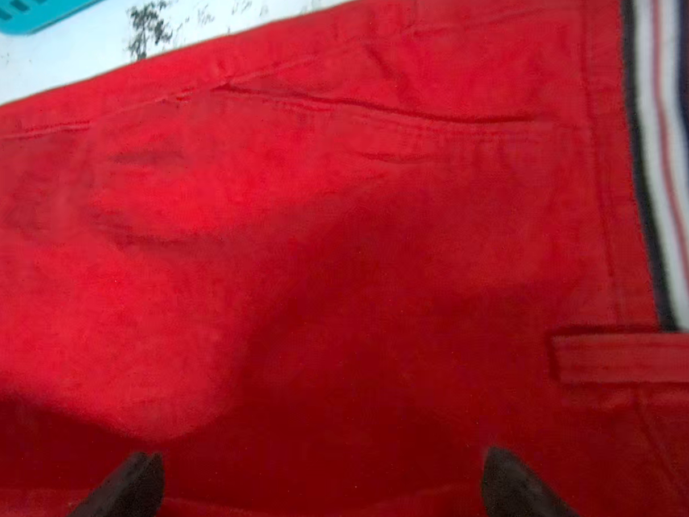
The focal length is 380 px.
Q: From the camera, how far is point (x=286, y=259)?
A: It's about 0.138 m away.
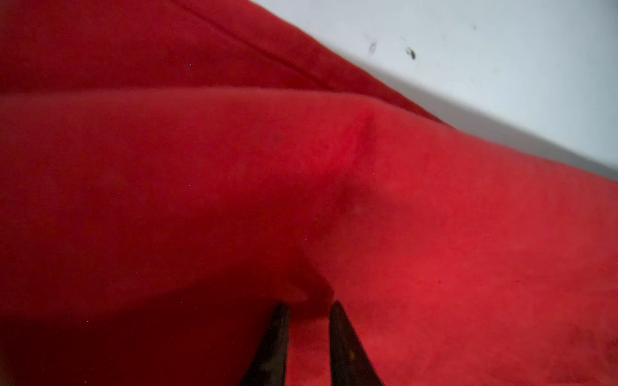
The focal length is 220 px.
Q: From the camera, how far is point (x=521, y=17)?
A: It's about 0.139 m away.
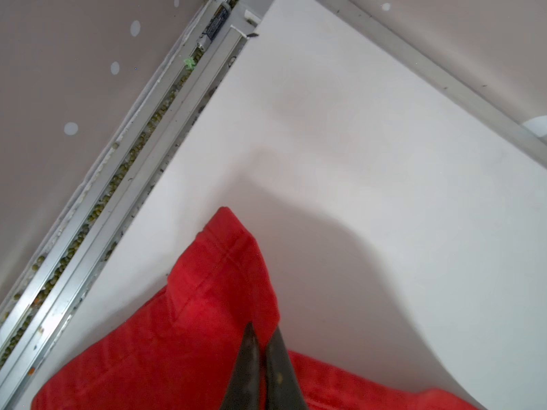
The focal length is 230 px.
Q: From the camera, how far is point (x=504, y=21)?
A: It's about 0.151 m away.
